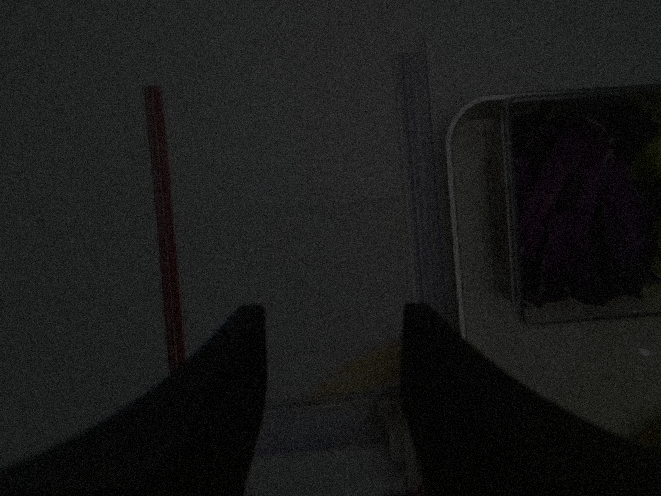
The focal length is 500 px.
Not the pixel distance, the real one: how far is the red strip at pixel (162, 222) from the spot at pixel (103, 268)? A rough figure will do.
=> 5 cm
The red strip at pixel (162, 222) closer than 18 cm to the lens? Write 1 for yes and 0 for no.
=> 0
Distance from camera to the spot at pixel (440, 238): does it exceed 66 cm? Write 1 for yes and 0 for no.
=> 0
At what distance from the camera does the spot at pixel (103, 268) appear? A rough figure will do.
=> 33 cm
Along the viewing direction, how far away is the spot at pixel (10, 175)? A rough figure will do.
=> 32 cm
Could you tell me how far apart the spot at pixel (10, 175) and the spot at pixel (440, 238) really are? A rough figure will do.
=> 28 cm
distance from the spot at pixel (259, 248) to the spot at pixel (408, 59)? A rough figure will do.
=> 16 cm
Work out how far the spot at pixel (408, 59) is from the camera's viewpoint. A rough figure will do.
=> 33 cm
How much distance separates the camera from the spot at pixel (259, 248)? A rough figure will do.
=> 33 cm
